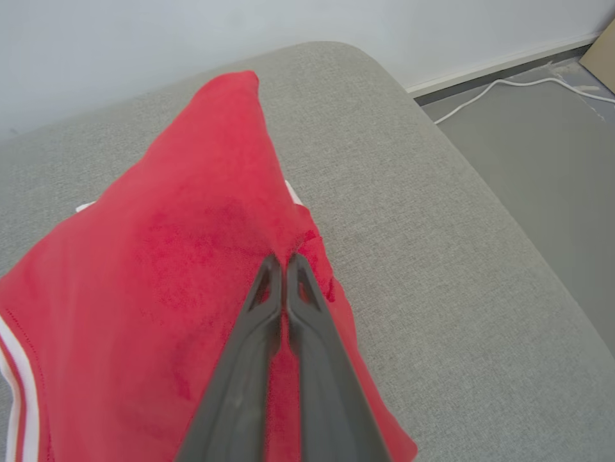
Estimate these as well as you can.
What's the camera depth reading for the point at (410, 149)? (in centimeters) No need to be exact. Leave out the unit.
30
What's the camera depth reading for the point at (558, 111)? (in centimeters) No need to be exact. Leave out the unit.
79
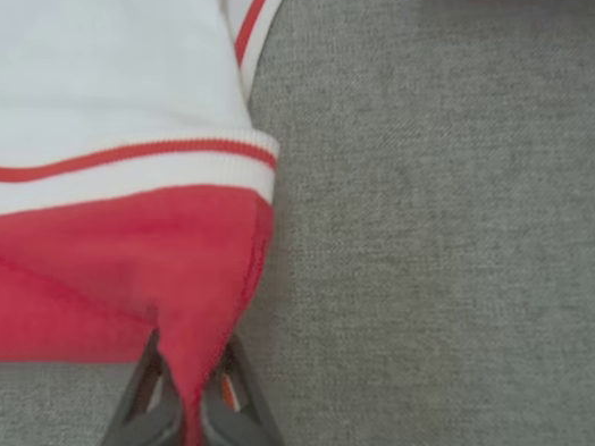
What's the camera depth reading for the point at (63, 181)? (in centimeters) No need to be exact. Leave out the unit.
12
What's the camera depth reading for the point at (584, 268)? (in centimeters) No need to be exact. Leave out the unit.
12
